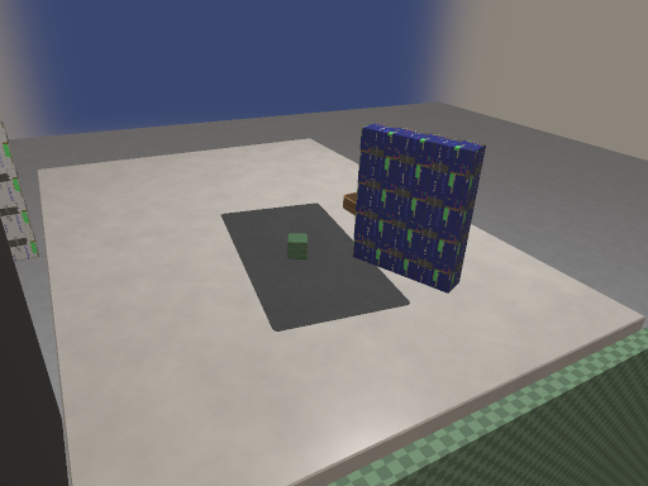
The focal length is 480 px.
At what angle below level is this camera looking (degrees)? about 27°
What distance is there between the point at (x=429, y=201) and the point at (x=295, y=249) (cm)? about 25.5cm
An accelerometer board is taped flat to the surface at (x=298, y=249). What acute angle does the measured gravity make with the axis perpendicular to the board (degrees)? about 90°
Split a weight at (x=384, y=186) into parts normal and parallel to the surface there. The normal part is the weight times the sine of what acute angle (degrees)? about 0°
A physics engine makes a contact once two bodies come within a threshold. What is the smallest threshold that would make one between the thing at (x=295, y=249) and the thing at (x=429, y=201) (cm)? about 8.3cm
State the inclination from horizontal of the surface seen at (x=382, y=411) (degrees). about 0°
